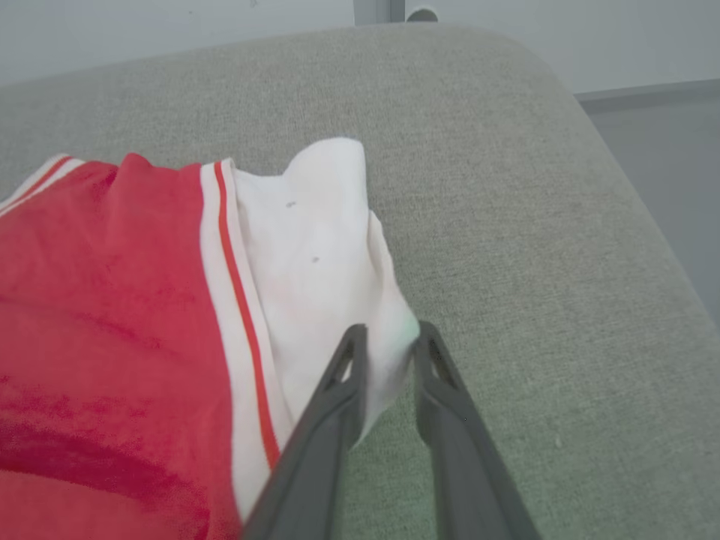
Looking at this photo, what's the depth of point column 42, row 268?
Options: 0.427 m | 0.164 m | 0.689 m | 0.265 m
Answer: 0.164 m
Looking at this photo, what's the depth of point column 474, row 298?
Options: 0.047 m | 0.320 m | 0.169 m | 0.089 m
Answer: 0.169 m
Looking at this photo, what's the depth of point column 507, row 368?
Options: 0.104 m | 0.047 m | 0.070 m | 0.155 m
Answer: 0.155 m
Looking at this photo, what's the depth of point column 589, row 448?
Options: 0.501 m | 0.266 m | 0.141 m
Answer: 0.141 m
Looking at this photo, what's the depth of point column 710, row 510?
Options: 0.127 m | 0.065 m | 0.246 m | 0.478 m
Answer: 0.127 m
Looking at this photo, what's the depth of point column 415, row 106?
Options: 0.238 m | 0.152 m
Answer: 0.238 m
